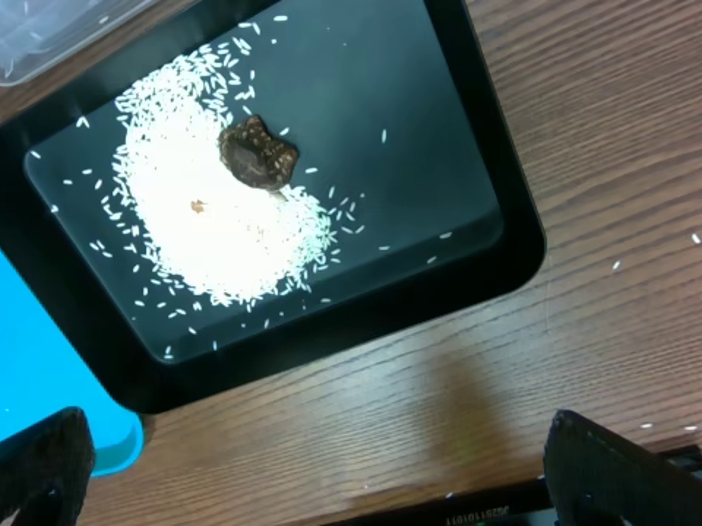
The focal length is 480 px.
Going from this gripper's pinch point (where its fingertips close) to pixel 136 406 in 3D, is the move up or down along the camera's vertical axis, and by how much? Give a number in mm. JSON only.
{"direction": "down", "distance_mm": 57}

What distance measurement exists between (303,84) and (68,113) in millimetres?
130

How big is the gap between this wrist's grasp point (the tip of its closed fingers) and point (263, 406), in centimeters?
25.8

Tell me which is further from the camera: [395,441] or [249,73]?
[395,441]

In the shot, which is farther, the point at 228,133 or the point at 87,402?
the point at 87,402

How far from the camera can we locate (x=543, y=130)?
25.6 cm

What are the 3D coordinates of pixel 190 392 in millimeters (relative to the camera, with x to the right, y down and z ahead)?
(-104, 84, 300)

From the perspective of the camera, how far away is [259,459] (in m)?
0.358

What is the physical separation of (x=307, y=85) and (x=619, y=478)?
224mm

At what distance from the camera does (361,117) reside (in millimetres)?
254

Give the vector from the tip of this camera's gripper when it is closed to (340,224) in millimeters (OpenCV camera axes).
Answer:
(0, -57, 183)

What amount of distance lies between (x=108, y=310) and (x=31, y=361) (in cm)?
8.8

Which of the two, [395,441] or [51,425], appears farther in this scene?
[395,441]

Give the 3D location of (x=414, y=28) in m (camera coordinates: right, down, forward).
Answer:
(0.031, -0.117, 0.237)

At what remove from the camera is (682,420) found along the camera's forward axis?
32.3 centimetres

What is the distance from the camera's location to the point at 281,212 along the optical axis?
0.276 m

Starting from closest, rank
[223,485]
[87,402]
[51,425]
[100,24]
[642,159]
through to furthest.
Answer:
[51,425], [100,24], [642,159], [87,402], [223,485]

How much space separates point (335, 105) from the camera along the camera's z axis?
0.252 meters

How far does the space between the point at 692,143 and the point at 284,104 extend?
8.37 inches

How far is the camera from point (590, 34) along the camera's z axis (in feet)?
0.777

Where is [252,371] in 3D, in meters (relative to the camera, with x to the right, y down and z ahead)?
(-0.062, 0.068, 0.291)

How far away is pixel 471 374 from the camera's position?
0.317 m

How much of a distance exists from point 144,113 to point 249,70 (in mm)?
65

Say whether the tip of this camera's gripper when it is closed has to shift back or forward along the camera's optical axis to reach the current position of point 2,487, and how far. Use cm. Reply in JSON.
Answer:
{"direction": "back", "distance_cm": 2.9}

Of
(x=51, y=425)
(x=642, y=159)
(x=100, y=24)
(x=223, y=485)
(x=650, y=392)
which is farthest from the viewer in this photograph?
(x=223, y=485)

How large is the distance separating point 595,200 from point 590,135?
3.7cm

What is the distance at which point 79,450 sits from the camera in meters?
0.088
